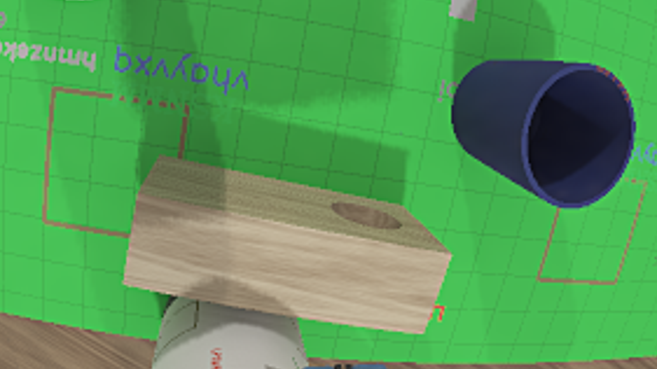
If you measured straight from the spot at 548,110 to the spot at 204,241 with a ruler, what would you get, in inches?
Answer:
6.5 inches
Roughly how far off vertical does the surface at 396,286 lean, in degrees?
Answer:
90 degrees
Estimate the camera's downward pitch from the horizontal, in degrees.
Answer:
72 degrees
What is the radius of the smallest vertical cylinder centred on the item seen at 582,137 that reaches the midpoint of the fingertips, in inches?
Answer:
4.2 inches
